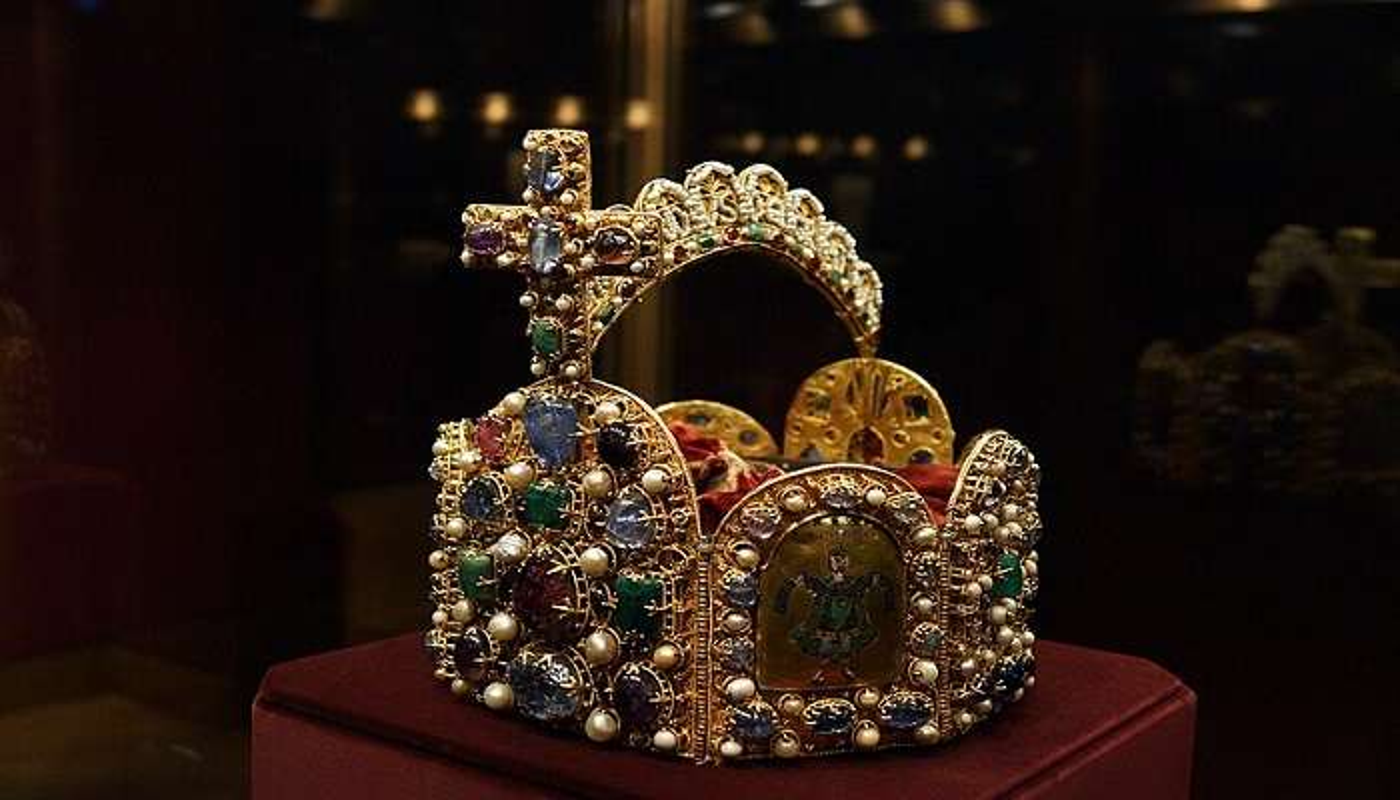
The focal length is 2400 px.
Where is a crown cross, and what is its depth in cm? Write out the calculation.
Position in the image: (565, 253)
Endpoints: (543, 131), (587, 377)
Apparent size = √((587 - 543)² + (377 - 131)²) = 250 px
Real size ≈ 10.0 cm
Depth = focal length × real size / apparent size = 2400 × 10.0 / 250 = 96.0 cm
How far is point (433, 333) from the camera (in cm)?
134.1
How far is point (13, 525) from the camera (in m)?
1.21
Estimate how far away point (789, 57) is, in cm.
135.0
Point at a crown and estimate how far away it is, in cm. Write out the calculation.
Position in the image: (715, 509)
Endpoints: (463, 257), (973, 725)
Apparent size = √((973 - 463)² + (725 - 257)²) = 692 px
Real size ≈ 27.9 cm
Depth = focal length × real size / apparent size = 2400 × 27.9 / 692 = 96.8 cm
